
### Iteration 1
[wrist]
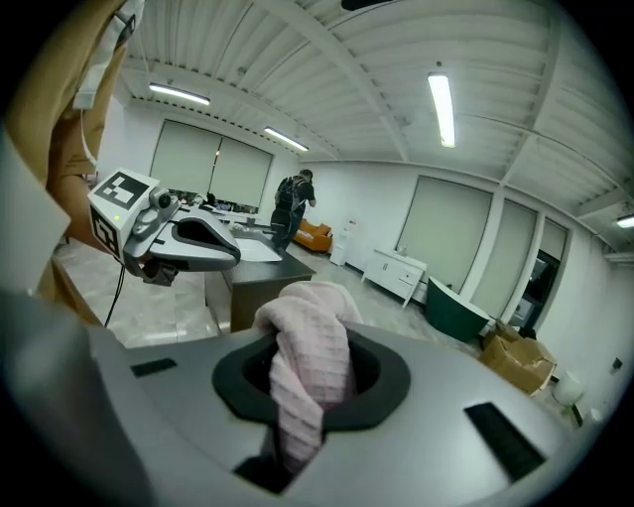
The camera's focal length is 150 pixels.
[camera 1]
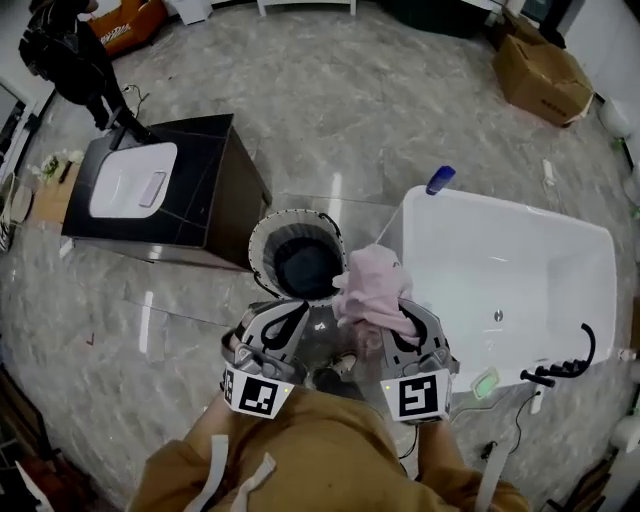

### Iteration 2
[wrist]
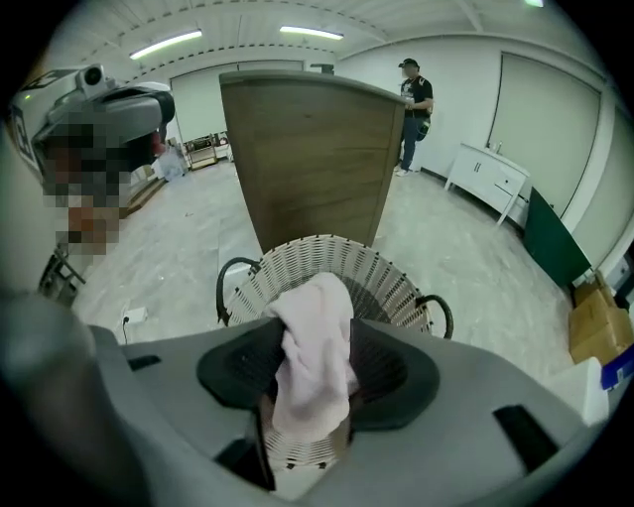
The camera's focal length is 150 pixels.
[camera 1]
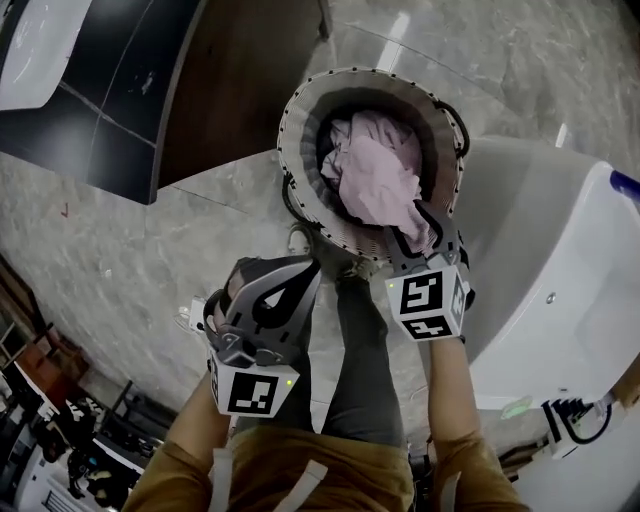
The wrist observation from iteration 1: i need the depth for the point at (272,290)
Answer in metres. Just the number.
0.72
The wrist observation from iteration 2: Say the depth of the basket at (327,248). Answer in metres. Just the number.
0.43
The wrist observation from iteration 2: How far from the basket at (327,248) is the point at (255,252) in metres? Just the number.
0.65
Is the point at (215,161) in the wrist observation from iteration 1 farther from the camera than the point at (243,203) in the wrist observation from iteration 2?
Yes
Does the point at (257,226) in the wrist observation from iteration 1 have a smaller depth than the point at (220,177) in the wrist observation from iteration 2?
No
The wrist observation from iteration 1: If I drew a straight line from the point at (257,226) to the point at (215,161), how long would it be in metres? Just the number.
2.52
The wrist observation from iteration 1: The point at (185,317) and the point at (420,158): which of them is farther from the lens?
point at (420,158)
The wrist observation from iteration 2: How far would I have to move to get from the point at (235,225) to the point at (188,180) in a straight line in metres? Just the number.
2.75
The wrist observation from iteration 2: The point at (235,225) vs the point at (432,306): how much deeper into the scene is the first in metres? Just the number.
0.47
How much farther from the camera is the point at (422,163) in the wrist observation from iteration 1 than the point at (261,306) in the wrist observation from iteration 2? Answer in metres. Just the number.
1.96
